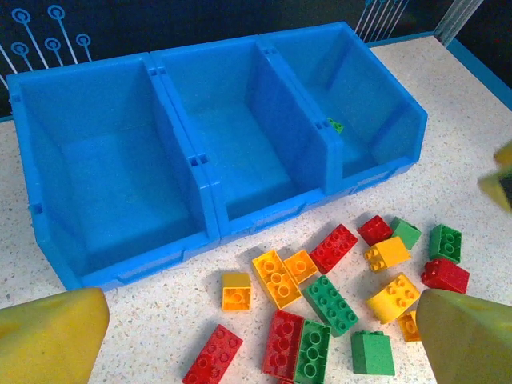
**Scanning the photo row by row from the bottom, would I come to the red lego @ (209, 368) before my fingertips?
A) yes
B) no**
A) yes

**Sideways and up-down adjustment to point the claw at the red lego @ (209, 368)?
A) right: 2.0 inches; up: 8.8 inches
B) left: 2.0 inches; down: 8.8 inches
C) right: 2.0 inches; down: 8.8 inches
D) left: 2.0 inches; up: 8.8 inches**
B) left: 2.0 inches; down: 8.8 inches

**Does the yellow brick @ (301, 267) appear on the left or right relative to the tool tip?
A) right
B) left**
A) right

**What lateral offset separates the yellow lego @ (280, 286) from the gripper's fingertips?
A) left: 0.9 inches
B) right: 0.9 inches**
B) right: 0.9 inches

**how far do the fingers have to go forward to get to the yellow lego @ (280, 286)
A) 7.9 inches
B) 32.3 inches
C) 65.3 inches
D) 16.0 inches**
A) 7.9 inches

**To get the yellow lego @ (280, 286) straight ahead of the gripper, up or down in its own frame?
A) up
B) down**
B) down

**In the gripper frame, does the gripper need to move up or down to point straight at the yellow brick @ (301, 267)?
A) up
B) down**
B) down

